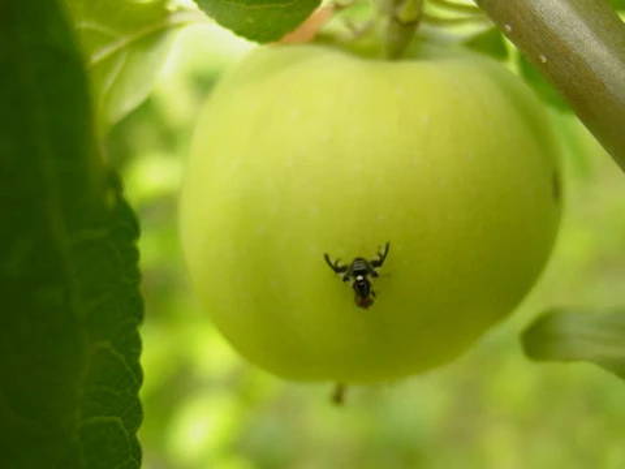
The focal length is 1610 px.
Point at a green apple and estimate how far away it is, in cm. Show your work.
Location: (363, 197)
Endpoints: (184, 246), (556, 166)
Size in the image = sqrt((556 - 184)^2 + (246 - 166)^2) = 381 px
Actual size ≈ 4.5 cm
Distance = focal length * actual size / size in the image = 1610 * 4.5 / 381 = 19.0 cm
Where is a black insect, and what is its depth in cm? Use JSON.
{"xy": [361, 275], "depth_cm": 18.2}
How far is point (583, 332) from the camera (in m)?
0.20
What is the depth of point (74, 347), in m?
0.14
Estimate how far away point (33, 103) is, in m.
0.13
